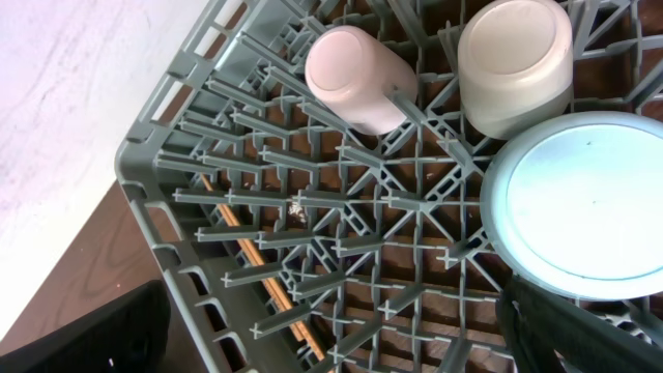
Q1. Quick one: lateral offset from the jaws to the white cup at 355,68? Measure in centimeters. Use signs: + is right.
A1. 1.8

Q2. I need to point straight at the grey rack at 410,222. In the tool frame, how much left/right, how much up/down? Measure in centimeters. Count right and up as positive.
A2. [7.3, -8.5]

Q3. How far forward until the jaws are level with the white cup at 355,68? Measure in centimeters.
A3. 17.6

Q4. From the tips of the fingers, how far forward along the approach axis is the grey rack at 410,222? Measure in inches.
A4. 7.5

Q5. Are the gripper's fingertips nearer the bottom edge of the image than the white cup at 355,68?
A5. yes

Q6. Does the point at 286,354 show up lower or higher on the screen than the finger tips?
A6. lower

